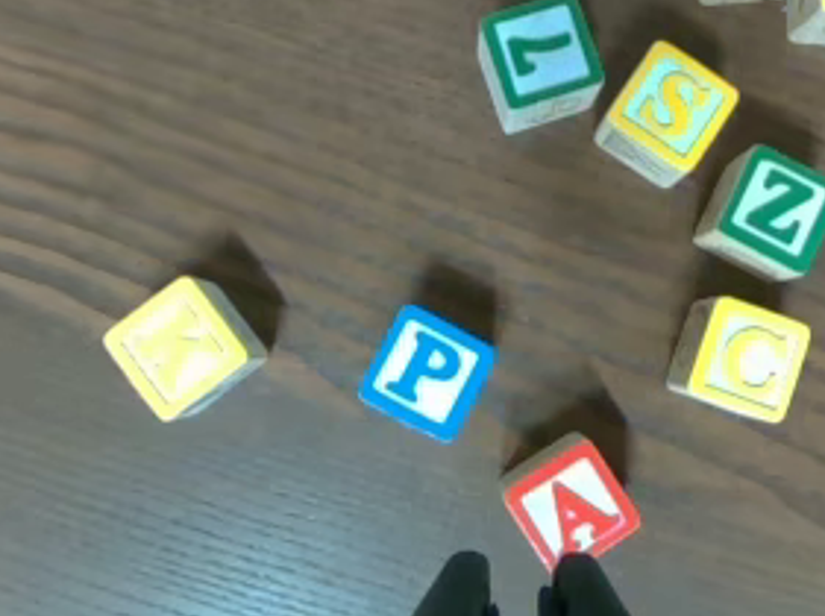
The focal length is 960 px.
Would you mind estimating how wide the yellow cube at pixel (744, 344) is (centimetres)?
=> ~3.4 cm
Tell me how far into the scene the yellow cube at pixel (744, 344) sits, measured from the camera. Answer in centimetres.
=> ~27.6 cm
